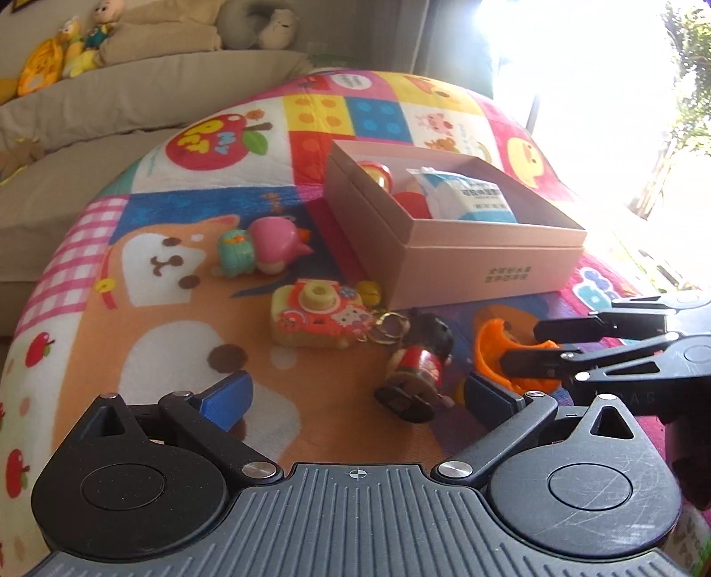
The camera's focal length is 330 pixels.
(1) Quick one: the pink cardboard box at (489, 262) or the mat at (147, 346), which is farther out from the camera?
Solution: pink cardboard box
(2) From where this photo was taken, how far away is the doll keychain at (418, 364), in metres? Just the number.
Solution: 0.154
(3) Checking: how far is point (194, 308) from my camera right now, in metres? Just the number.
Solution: 0.199
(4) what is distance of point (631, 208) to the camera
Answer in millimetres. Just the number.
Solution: 1307
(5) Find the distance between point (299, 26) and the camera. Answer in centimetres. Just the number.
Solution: 97.2
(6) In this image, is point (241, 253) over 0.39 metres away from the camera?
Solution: No
